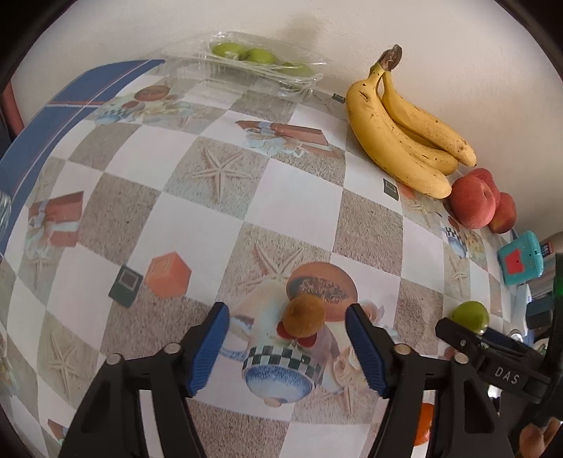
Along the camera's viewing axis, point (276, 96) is 21.8cm out.
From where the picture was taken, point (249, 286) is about 13.1cm away.
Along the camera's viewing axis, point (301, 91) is 17.0cm out.
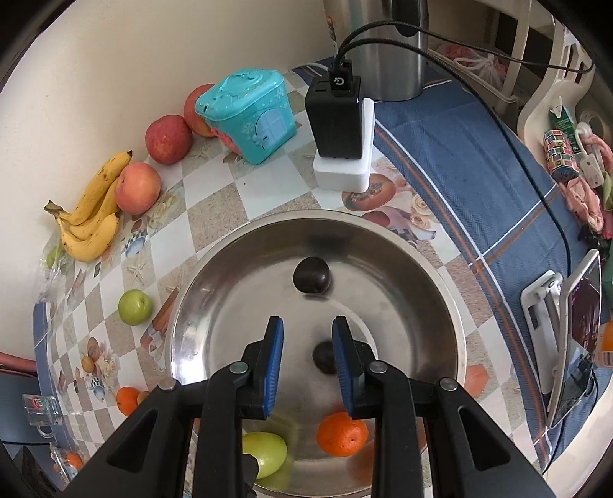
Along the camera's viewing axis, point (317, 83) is 13.3cm out.
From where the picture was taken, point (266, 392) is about 6.9cm away.
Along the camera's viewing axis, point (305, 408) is 16.3cm out.
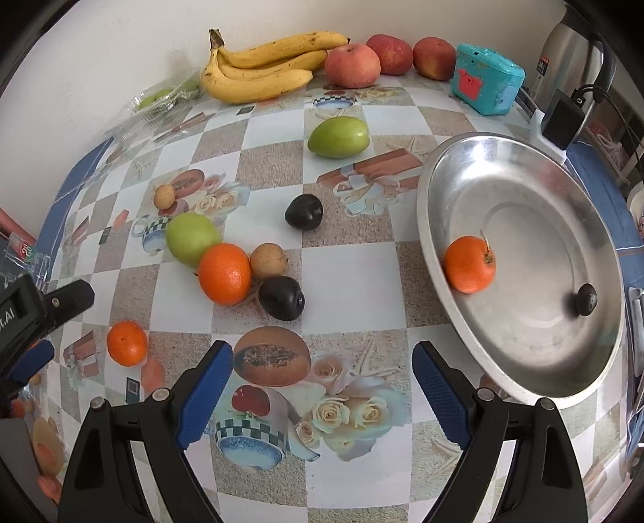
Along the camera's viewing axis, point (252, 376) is 14.5cm out.
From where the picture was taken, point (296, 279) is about 16.7cm away.
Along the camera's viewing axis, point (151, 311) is 17.2cm out.
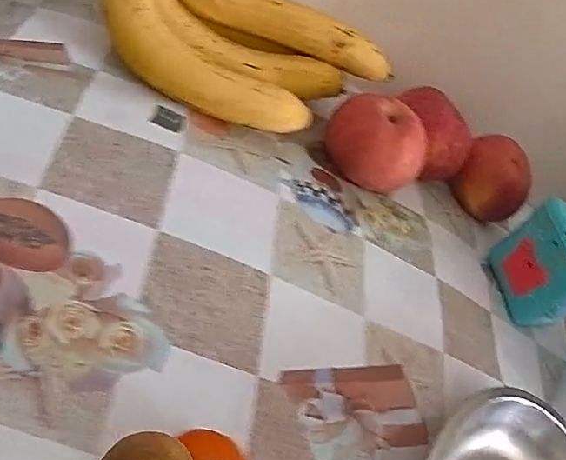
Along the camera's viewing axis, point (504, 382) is 36.0cm out.
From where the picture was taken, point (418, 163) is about 37.4cm away.
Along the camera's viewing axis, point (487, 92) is 48.7cm out.
